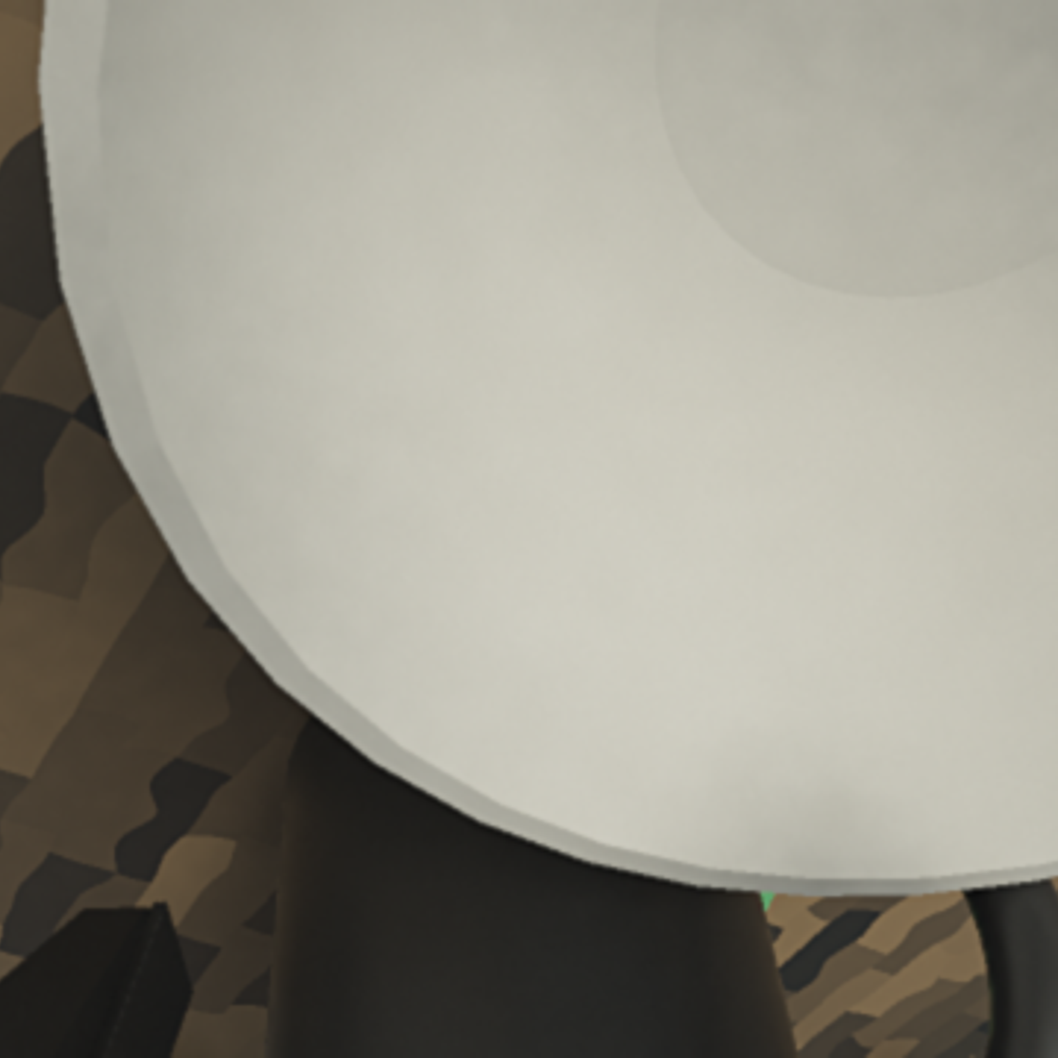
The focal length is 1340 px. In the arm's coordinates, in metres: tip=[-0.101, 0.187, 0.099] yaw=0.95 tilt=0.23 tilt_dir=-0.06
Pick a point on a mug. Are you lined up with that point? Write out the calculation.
Mug: at (559, 941)
Spot straight below the gripper: (598, 515)
Offset right in the picture ≈ -0.008 m
Offset up in the picture ≈ -0.038 m
Picture right, in the arm's axes = (cos(yaw), sin(yaw)) = (cos(0.95), sin(0.95)) = (0.582, 0.813)
Picture up, in the arm's axes = (-sin(yaw), cos(yaw)) = (-0.813, 0.582)
Move = offset right × picture right + offset up × picture up = -0.008 × (0.582, 0.813) + (-0.038) × (-0.813, 0.582) = (0.026, -0.029) m
New position = tip + move = (-0.101, 0.187) + (0.026, -0.029) = (-0.075, 0.158) m
Length of the move = √(0.026² + (-0.029)²) = 0.039 m
Lined up (within 0.02 m)? 0.039 ≥ 0.02, so no
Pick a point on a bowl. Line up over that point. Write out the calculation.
Bowl: at (862, 398)
Spot straight below the gripper: (598, 515)
Offset right in the picture ≈ 0.033 m
Offset up in the picture ≈ 0.000 m
Picture right, in the arm's axes = (cos(yaw), sin(yaw)) = (cos(0.95), sin(0.95)) = (0.582, 0.813)
Picture up, in the arm's axes = (-sin(yaw), cos(yaw)) = (-0.813, 0.582)
Move = offset right × picture right + offset up × picture up = 0.033 × (0.582, 0.813) + 0.000 × (-0.813, 0.582) = (0.019, 0.027) m
New position = tip + move = (-0.101, 0.187) + (0.019, 0.027) = (-0.082, 0.214) m
Length of the move = √(0.019² + 0.027²) = 0.033 m
Lined up already (within 0.02 m)? 0.033 ≥ 0.02, so no
